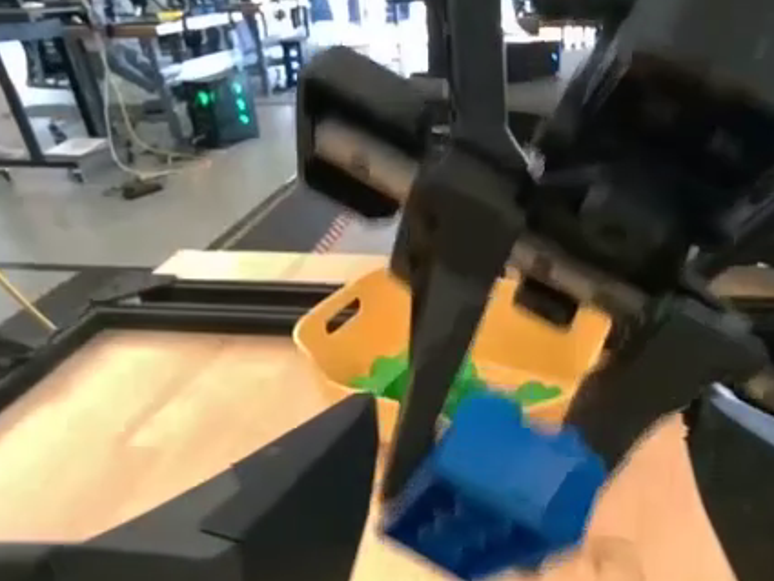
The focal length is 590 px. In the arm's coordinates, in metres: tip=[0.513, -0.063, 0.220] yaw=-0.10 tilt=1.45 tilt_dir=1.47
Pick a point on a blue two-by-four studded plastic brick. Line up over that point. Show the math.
Blue two-by-four studded plastic brick: at (490, 509)
Spot straight below the gripper: (529, 484)
Gap right in the picture ≈ -0.008 m
Gap up in the picture ≈ -0.003 m
Picture right, in the arm's axes = (cos(yaw), sin(yaw)) = (cos(-0.10), sin(-0.10)) = (0.995, -0.100)
Picture up, in the arm's axes = (-sin(yaw), cos(yaw)) = (0.100, 0.995)
Move = gap right * picture right + gap up * picture up = -0.008 * (0.995, -0.100) + (-0.003) * (0.100, 0.995) = (-0.008, -0.002) m
Goal = tip + move = (0.513, -0.063) + (-0.008, -0.002) = (0.505, -0.065) m
Length of the move = sqrt((-0.008)^2 + (-0.002)^2) = 0.008 m
Lined up before the move (within 0.02 m)? 0.008 < 0.02, so yes
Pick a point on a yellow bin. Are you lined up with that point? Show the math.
Yellow bin: at (527, 352)
Spot straight below the gripper: (529, 484)
Gap right in the picture ≈ 0.028 m
Gap up in the picture ≈ 0.331 m
Picture right, in the arm's axes = (cos(yaw), sin(yaw)) = (cos(-0.10), sin(-0.10)) = (0.995, -0.100)
Picture up, in the arm's axes = (-sin(yaw), cos(yaw)) = (0.100, 0.995)
Move = gap right * picture right + gap up * picture up = 0.028 * (0.995, -0.100) + 0.331 * (0.100, 0.995) = (0.061, 0.327) m
Goal = tip + move = (0.513, -0.063) + (0.061, 0.327) = (0.574, 0.264) m
Length of the move = sqrt(0.061^2 + 0.327^2) = 0.333 m
Lined up (within 0.02 m)? 0.333 >= 0.02, so no
